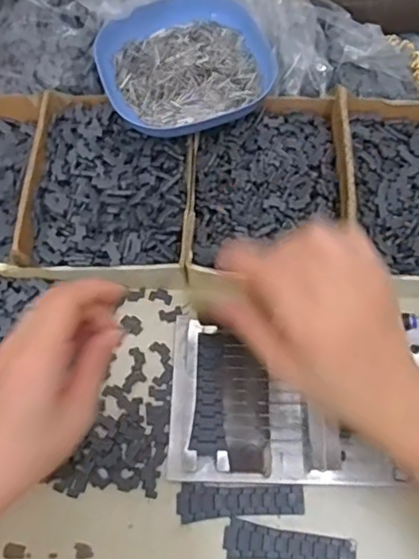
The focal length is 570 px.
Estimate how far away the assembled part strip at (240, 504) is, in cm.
38.9
